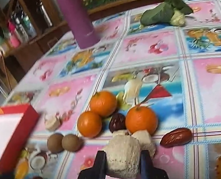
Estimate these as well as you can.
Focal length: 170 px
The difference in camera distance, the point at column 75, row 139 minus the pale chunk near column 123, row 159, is 3.2 inches.
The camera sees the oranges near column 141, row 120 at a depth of 6.2 inches.
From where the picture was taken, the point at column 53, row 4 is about 53.2 inches away.
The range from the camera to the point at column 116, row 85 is 10.4 inches.
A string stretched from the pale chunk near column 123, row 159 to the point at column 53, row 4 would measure 63.4 inches.
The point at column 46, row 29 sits 60.1 inches from the camera.
